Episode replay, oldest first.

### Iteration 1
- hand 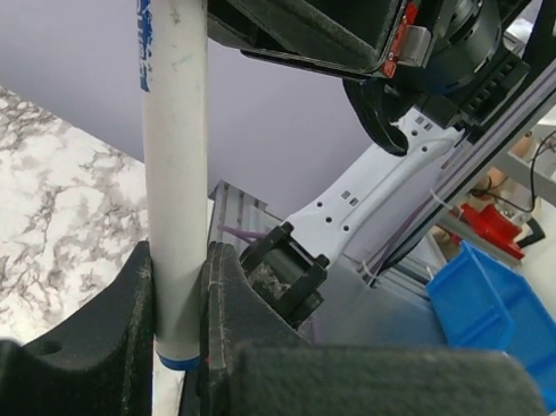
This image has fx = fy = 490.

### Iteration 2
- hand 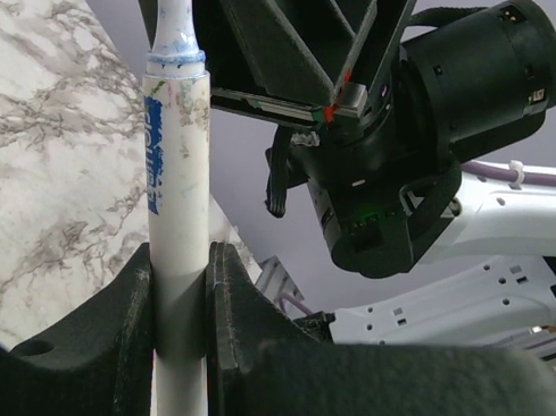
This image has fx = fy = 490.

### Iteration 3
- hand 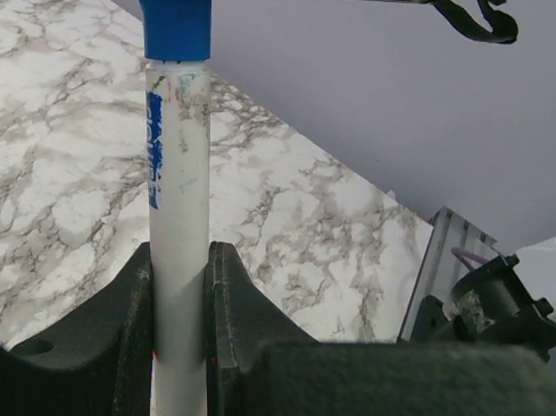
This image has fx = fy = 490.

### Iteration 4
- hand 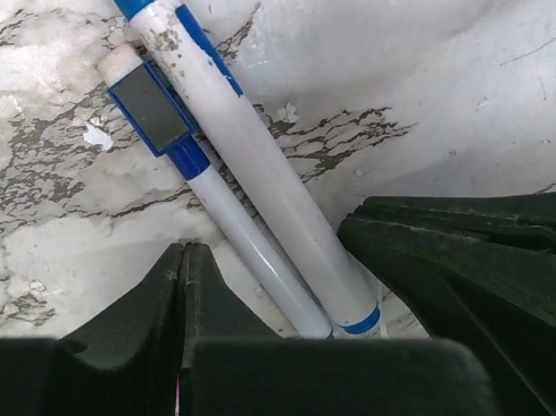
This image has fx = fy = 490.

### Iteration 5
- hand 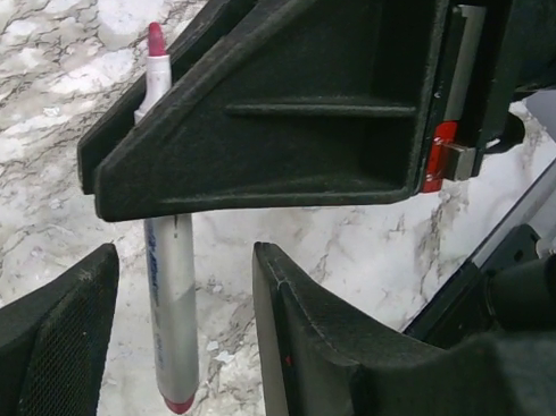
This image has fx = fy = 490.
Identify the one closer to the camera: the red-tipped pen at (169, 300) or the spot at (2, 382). spot at (2, 382)
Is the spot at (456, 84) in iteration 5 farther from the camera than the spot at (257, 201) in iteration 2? no
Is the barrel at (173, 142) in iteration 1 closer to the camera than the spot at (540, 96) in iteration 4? yes
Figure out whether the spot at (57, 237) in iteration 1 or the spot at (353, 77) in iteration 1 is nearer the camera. spot at (353, 77) in iteration 1
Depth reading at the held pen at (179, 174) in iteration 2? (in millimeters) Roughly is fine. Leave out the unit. 111
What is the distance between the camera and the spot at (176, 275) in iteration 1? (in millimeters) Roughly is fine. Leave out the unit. 122
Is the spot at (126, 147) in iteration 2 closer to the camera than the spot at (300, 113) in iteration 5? no
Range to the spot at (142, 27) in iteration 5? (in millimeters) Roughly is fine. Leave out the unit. 382
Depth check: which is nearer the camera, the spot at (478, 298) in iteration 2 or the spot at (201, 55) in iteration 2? spot at (201, 55) in iteration 2
